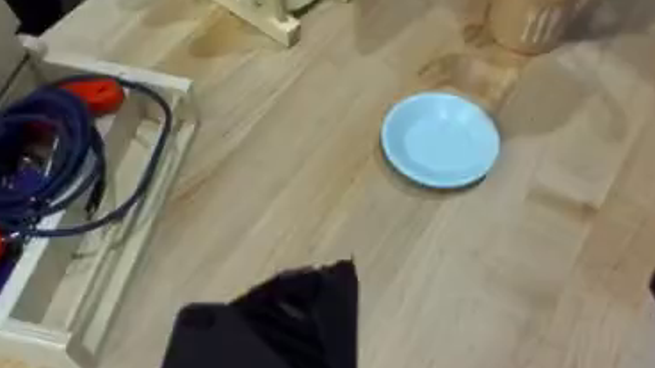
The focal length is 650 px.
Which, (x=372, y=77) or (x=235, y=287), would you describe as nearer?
(x=235, y=287)

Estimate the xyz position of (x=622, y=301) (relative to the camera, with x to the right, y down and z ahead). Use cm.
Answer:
(17.8, 7.1, 38.0)

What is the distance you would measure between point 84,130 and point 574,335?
30.3cm

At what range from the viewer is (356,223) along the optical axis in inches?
16.04

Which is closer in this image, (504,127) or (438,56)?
(504,127)

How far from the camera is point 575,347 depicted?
1.189 ft

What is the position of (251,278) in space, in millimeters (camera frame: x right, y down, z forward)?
(-45, 56, 384)

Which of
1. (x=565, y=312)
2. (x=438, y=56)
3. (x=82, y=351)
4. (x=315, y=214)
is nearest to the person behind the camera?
(x=82, y=351)

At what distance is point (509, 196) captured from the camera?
422 millimetres

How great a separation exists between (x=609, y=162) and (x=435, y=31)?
166mm

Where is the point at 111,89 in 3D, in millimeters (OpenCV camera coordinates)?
(-126, -55, 392)

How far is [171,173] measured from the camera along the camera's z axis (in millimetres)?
418

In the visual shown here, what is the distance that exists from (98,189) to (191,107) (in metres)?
0.087

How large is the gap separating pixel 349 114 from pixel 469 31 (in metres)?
0.129

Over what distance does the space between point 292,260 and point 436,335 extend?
0.097 meters

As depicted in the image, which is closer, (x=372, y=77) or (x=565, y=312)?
(x=565, y=312)

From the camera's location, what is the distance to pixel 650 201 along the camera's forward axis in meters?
0.422

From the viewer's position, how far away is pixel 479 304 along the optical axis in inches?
14.83

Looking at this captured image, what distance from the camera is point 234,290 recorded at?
379 millimetres

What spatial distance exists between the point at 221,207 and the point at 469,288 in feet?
0.531

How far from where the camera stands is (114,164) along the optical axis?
1.353 feet

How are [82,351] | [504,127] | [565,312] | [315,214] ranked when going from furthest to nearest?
[504,127], [315,214], [565,312], [82,351]

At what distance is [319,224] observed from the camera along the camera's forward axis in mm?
406
